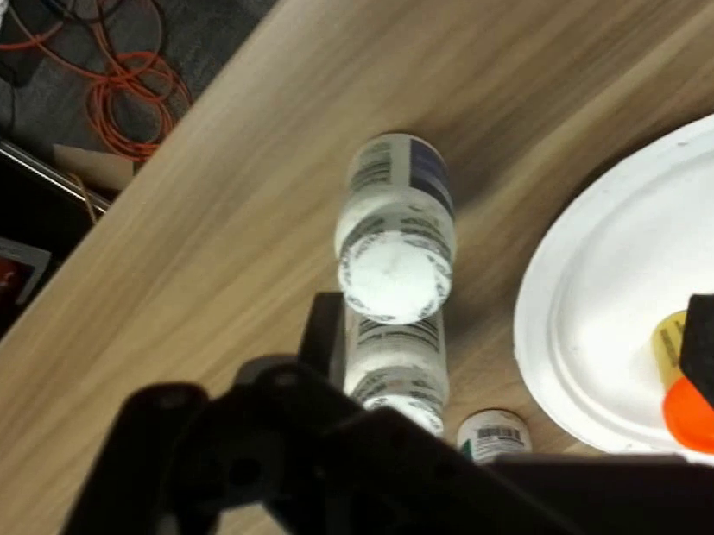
How far is the white plate from me, looking through this camera? I need it in metres. -> It's roughly 0.300 meters from the lens.
camera to the white bottle at (396,229) distance pls
I need it in metres. -> That's 0.210 meters.
How much jaw opening does the white bottle at (396,229) require? I need it in metres. -> I'd put it at 0.043 meters.
Camera-to-orange lid at (703,434) range? I need it in metres. -> Roughly 0.299 meters.
